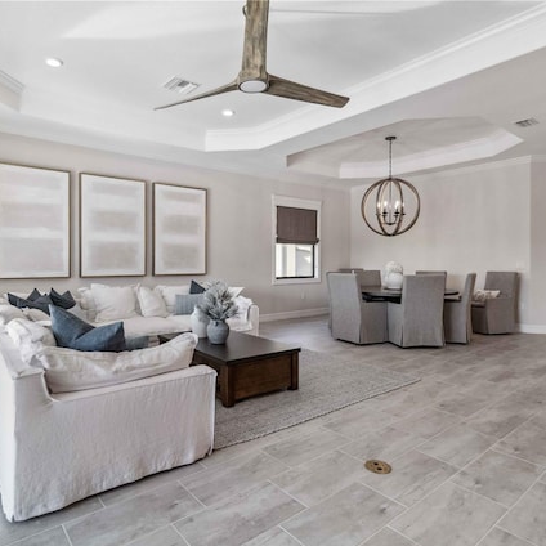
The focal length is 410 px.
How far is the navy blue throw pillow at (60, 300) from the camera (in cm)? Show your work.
Edges: (49, 299), (74, 299)
Real size: about 28.9 cm
Apparent size = 74 - 49 = 25 px
Distance = focal length * real size / apparent size = 410 * 28.9 / 25 = 474.0 cm
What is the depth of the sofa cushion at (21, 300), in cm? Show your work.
Edges: (7, 300), (41, 295)
Real size: about 38.2 cm
Apparent size = sqrt((41 - 7)^2 + (300 - 295)^2) = 34 px
Distance = focal length * real size / apparent size = 410 * 38.2 / 34 = 460.6 cm
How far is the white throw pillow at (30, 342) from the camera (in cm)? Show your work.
Edges: (12, 319), (39, 365)
Real size: about 29.3 cm
Apparent size = sqrt((39 - 12)^2 + (365 - 319)^2) = 53 px
Distance = focal length * real size / apparent size = 410 * 29.3 / 53 = 226.7 cm
